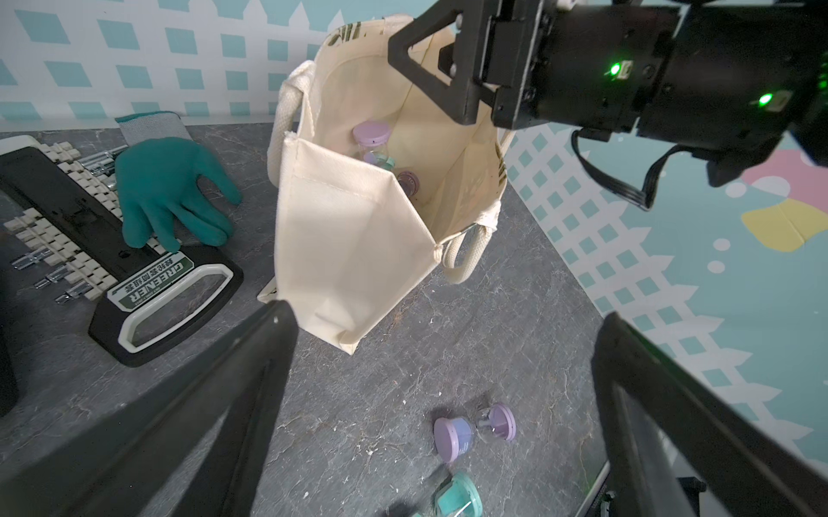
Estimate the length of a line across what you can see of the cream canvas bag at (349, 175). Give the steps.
Actual size ≈ 15.4 cm
Endpoints: (279, 93), (431, 270)
Size in pixels = sqrt((431 - 279)^2 + (270 - 93)^2) = 233 px
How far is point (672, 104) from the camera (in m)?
0.138
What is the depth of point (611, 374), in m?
0.084
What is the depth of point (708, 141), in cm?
13.8
